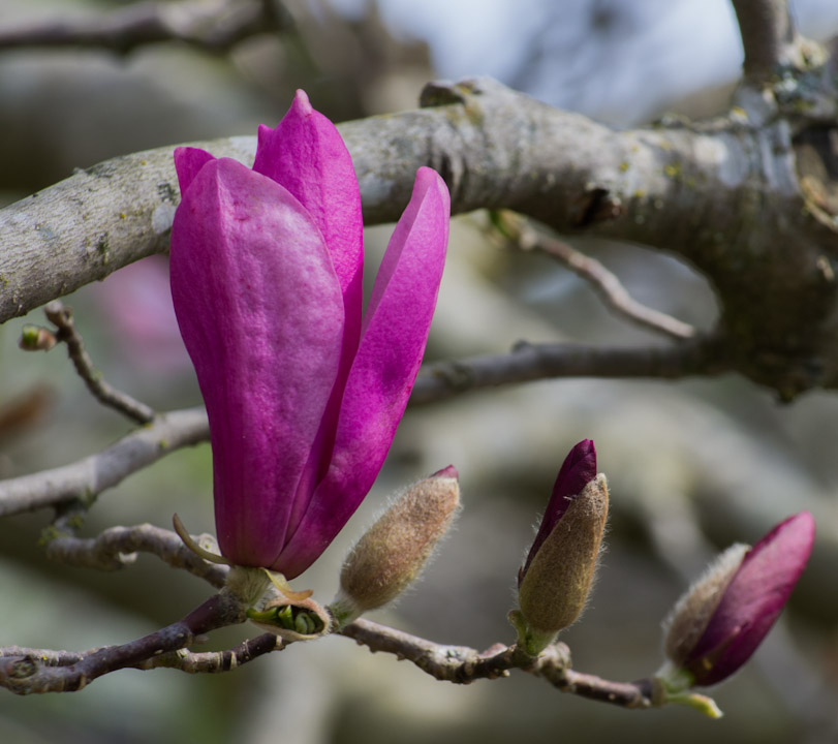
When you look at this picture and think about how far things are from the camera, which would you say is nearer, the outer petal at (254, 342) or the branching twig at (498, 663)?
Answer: outer petal
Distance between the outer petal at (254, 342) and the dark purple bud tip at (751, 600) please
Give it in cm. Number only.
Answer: 13.6
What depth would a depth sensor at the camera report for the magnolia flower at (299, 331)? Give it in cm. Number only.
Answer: 24.3
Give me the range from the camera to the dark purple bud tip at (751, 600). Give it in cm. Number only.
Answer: 31.0
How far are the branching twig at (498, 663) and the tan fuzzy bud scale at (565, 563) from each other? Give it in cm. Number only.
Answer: 3.1
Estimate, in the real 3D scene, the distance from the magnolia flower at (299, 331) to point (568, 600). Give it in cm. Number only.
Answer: 7.6
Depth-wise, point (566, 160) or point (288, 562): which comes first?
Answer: point (288, 562)
